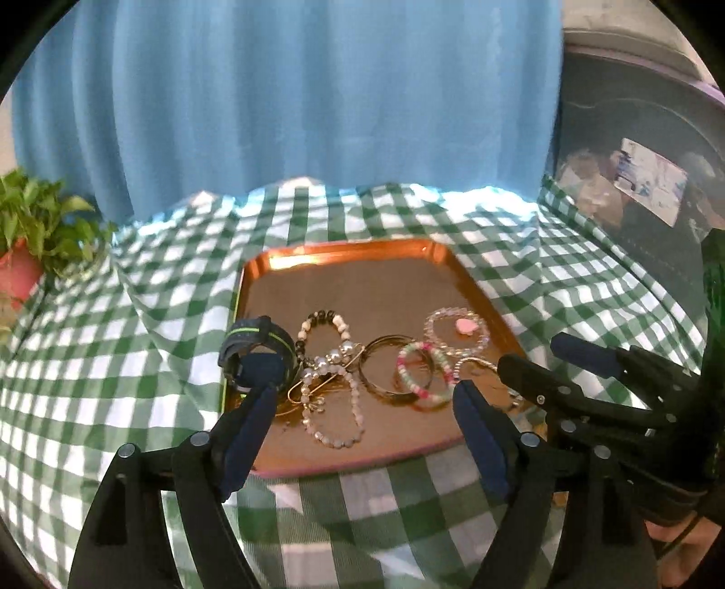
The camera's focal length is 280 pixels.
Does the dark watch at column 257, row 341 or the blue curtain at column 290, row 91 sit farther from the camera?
The blue curtain
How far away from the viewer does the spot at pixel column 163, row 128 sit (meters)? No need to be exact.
0.34 metres
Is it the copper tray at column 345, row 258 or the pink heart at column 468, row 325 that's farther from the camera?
The copper tray
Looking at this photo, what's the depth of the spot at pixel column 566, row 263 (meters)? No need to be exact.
0.37 metres
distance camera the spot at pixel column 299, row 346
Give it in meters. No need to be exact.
0.24 metres
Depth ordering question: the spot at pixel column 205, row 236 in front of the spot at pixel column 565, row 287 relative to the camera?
No
